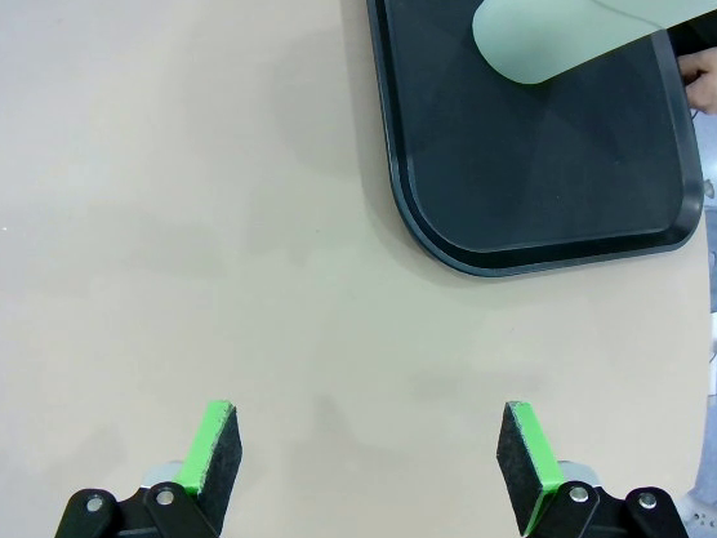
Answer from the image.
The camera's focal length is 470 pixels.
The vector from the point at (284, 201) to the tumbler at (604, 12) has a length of 19.2 cm.
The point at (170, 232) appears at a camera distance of 24.1 cm.
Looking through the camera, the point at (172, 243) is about 24.1 cm away.
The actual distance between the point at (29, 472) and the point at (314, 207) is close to 24.6 cm.
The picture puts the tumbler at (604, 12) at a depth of 17.0 cm.
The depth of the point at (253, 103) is 25.0 cm.
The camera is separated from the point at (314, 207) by 25.6 cm.
